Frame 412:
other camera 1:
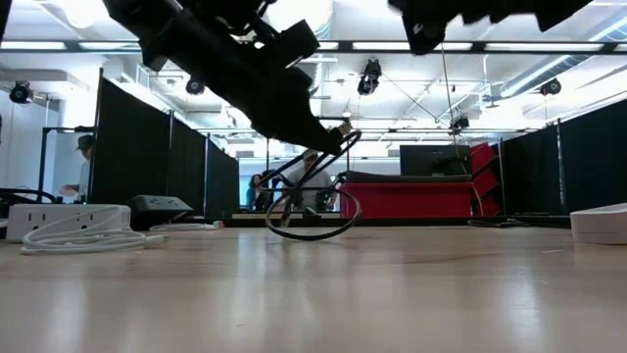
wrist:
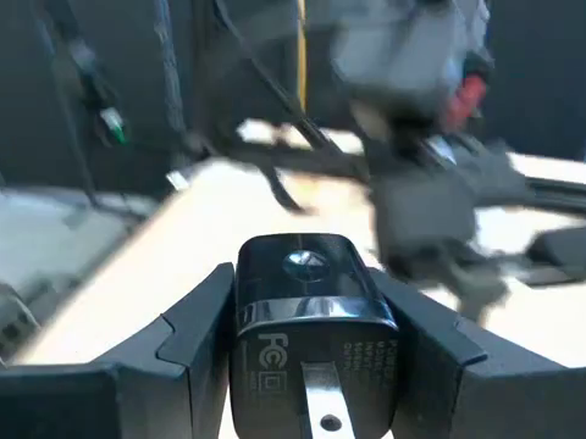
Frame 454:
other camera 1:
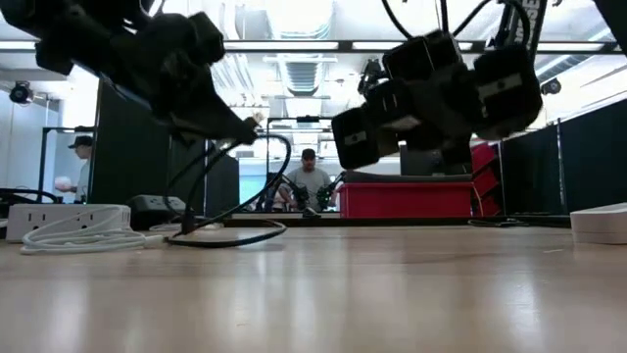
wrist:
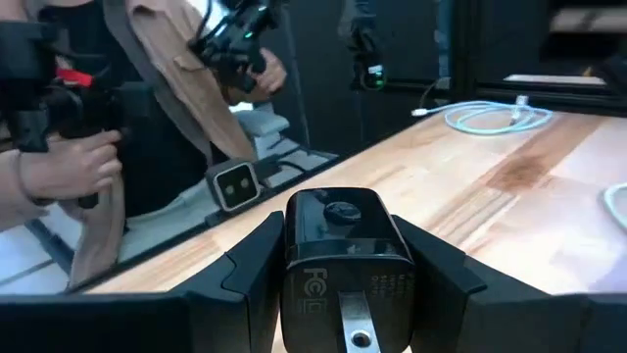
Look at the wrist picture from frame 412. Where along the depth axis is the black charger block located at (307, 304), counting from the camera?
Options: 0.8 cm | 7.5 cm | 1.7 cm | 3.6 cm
7.5 cm

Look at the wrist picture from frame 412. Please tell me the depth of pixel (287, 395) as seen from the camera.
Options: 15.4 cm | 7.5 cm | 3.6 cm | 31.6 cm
7.5 cm

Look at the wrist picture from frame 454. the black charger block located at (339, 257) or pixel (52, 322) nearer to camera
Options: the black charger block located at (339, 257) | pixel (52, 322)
pixel (52, 322)

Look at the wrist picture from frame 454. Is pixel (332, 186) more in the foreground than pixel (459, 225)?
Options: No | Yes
No

